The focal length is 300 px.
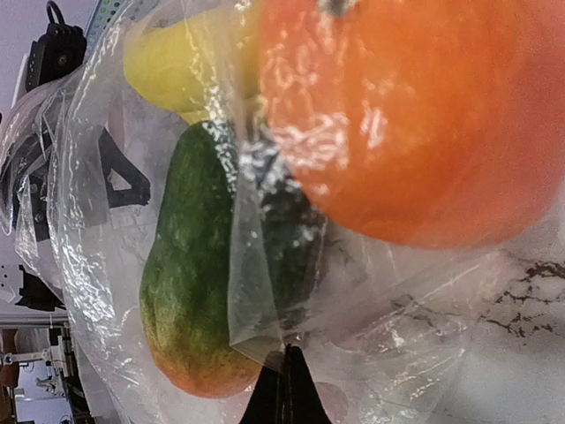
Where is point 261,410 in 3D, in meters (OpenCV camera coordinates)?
(-0.003, 0.048, 0.062)

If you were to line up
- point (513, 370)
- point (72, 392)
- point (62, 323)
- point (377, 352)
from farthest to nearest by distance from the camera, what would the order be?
point (72, 392), point (62, 323), point (377, 352), point (513, 370)

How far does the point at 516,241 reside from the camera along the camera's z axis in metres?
0.068

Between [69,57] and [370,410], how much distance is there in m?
0.260

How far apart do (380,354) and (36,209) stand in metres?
0.204

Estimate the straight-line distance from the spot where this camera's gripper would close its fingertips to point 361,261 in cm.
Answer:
4.5

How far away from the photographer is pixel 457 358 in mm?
77

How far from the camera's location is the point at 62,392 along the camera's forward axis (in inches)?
101.13

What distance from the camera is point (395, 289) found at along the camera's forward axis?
94 millimetres

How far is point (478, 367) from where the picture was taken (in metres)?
0.071

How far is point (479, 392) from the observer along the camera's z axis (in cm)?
6.8

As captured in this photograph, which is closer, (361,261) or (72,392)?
(361,261)

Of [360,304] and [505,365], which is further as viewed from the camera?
[360,304]

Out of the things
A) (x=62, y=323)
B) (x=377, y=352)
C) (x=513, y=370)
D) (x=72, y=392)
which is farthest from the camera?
(x=72, y=392)

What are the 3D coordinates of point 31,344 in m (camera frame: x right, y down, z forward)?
(-1.155, 0.634, 1.020)

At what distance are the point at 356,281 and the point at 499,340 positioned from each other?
53 millimetres

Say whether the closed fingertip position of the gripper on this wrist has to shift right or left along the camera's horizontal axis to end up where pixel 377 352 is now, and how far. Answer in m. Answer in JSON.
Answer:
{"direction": "right", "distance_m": 0.035}

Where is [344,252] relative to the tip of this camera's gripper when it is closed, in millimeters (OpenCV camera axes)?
(23, -37, 9)

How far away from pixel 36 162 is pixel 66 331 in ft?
4.389

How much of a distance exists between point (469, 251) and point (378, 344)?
0.148 feet

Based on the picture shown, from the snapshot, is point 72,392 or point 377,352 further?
point 72,392

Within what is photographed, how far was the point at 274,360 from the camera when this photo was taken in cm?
8.4

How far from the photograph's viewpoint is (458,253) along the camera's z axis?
8.1 centimetres

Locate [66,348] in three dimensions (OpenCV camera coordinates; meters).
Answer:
(-0.936, 0.621, 1.046)

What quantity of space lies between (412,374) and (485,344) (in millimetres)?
28

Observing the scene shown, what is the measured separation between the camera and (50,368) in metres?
2.756

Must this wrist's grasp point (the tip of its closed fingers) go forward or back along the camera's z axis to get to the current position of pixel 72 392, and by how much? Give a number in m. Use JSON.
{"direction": "forward", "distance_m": 2.521}
